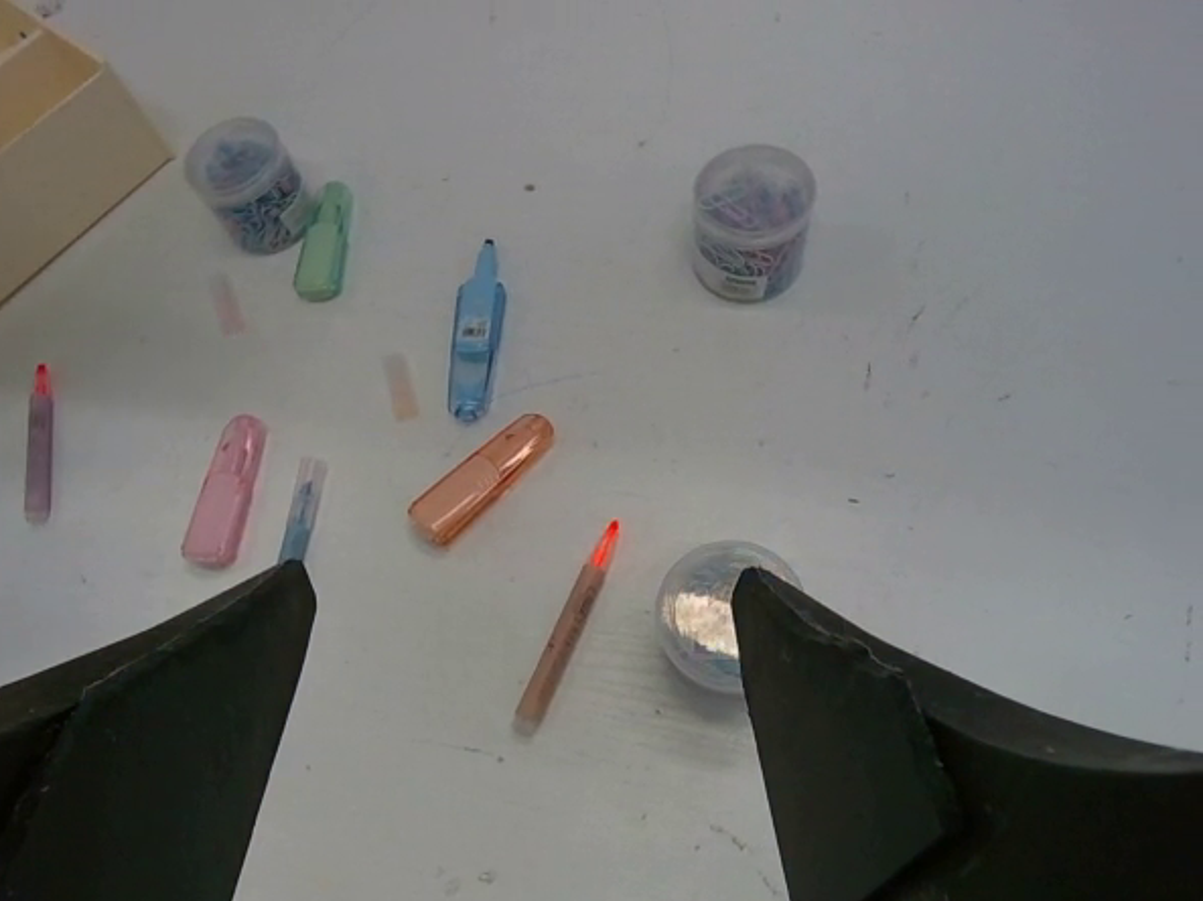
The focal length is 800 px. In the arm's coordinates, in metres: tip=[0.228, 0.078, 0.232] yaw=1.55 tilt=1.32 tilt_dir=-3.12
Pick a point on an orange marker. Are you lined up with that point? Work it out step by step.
Orange marker: at (560, 646)
Where the gripper would land if it went straight down: (625, 743)
Offset right in the picture ≈ -0.028 m
Offset up in the picture ≈ 0.042 m
Picture right, in the arm's axes = (cos(yaw), sin(yaw)) = (cos(1.55), sin(1.55)) = (0.021, 1.000)
Picture up, in the arm's axes = (-sin(yaw), cos(yaw)) = (-1.000, 0.021)
Move = offset right × picture right + offset up × picture up = -0.028 × (0.021, 1.000) + 0.042 × (-1.000, 0.021) = (-0.043, -0.027) m
Target = tip + move = (0.228, 0.078) + (-0.043, -0.027) = (0.185, 0.051) m
Length of the move = √((-0.043)² + (-0.027)²) = 0.051 m
Lined up (within 0.02 m)? 0.051 ≥ 0.02, so no
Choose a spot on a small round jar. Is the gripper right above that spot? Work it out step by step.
Small round jar: at (753, 191)
Where the gripper would land if it went straight down: (625, 743)
Offset right in the picture ≈ 0.075 m
Offset up in the picture ≈ 0.252 m
Picture right, in the arm's axes = (cos(yaw), sin(yaw)) = (cos(1.55), sin(1.55)) = (0.021, 1.000)
Picture up, in the arm's axes = (-sin(yaw), cos(yaw)) = (-1.000, 0.021)
Move = offset right × picture right + offset up × picture up = 0.075 × (0.021, 1.000) + 0.252 × (-1.000, 0.021) = (-0.250, 0.080) m
Target = tip + move = (0.228, 0.078) + (-0.250, 0.080) = (-0.022, 0.158) m
Length of the move = √((-0.250)² + 0.080²) = 0.262 m
Lined up (within 0.02 m)? 0.262 ≥ 0.02, so no
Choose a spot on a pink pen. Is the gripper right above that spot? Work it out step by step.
Pink pen: at (218, 524)
Where the gripper would land if it went straight down: (625, 743)
Offset right in the picture ≈ -0.206 m
Offset up in the picture ≈ 0.109 m
Picture right, in the arm's axes = (cos(yaw), sin(yaw)) = (cos(1.55), sin(1.55)) = (0.021, 1.000)
Picture up, in the arm's axes = (-sin(yaw), cos(yaw)) = (-1.000, 0.021)
Move = offset right × picture right + offset up × picture up = -0.206 × (0.021, 1.000) + 0.109 × (-1.000, 0.021) = (-0.113, -0.204) m
Target = tip + move = (0.228, 0.078) + (-0.113, -0.204) = (0.115, -0.126) m
Length of the move = √((-0.113)² + (-0.204)²) = 0.233 m
Lined up (within 0.02 m)? 0.233 ≥ 0.02, so no
